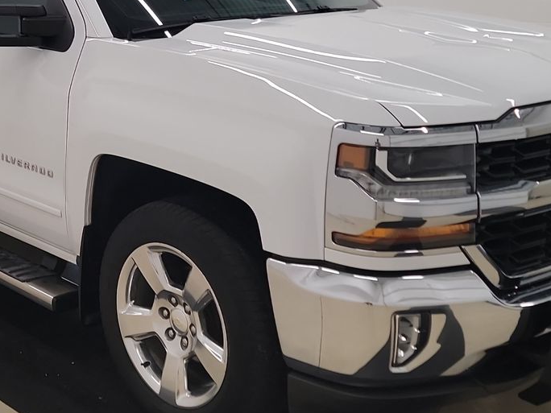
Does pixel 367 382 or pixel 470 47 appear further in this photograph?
pixel 470 47

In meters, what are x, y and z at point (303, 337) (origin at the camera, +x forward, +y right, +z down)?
(2.40, 0.07, 0.35)

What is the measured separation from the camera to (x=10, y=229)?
3.42 metres

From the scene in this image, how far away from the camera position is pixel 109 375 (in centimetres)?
342

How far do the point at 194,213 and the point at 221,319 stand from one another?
0.32m

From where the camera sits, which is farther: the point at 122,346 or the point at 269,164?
the point at 122,346

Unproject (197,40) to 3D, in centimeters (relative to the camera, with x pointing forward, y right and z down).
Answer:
(282, -25, -54)

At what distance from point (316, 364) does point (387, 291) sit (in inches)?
11.3

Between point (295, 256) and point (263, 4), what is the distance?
4.57ft

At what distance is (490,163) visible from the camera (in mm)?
2411

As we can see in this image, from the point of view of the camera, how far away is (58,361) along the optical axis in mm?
3510

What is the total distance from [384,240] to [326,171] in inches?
9.0

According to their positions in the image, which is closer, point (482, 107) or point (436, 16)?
point (482, 107)

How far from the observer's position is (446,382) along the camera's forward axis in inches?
96.5

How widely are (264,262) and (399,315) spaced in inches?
17.6

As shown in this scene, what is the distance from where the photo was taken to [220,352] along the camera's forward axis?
2.71 metres

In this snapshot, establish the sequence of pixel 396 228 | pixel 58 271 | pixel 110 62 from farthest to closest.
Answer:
1. pixel 58 271
2. pixel 110 62
3. pixel 396 228

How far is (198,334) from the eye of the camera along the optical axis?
2.75 meters

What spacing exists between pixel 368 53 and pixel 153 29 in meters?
0.75

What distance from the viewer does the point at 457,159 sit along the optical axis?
2.35m

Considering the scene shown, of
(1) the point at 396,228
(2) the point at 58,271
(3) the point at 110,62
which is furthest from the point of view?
(2) the point at 58,271

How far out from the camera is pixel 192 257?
8.68 feet

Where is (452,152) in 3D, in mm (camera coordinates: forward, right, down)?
(2346, 450, -144)
